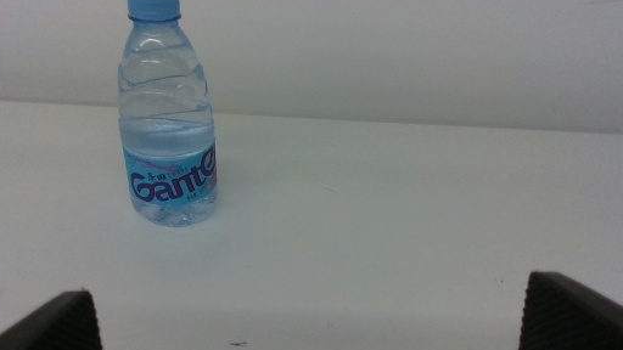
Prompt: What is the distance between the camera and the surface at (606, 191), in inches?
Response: 20 in.

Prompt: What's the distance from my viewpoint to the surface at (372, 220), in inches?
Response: 17 in.

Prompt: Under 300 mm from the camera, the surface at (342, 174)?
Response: No.

